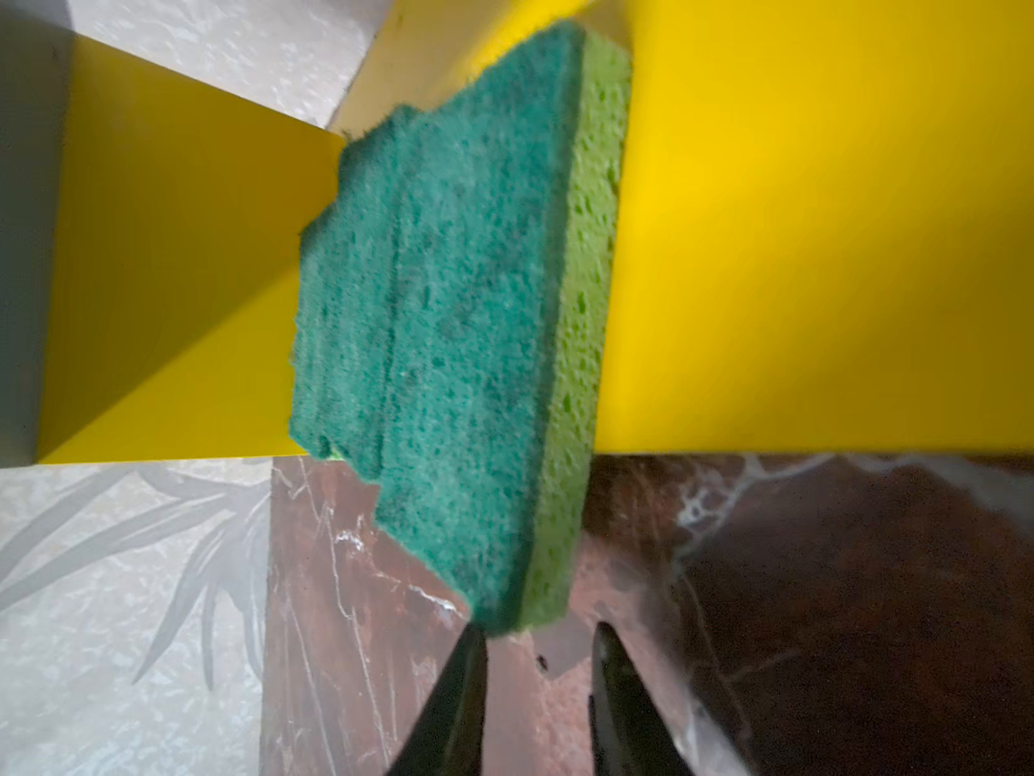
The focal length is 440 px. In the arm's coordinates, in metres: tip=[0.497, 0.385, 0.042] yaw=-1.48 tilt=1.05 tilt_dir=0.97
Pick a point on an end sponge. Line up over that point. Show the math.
End sponge: pixel (464, 337)
Where the gripper would land: (526, 640)
Error right in the image ≈ -0.009 m
Error up in the image ≈ 0.063 m
Image right, in the arm's axes = (cos(yaw), sin(yaw)) = (cos(-1.48), sin(-1.48)) = (0.091, -0.996)
Image up, in the arm's axes = (-sin(yaw), cos(yaw)) = (0.996, 0.091)
Move = error right × image right + error up × image up = -0.009 × (0.091, -0.996) + 0.063 × (0.996, 0.091) = (0.062, 0.015) m
New position = tip + move = (0.497, 0.385) + (0.062, 0.015) = (0.559, 0.400) m
Length of the move = √(0.062² + 0.015²) = 0.064 m
Already lined up (within 0.02 m)? 0.064 ≥ 0.02, so no
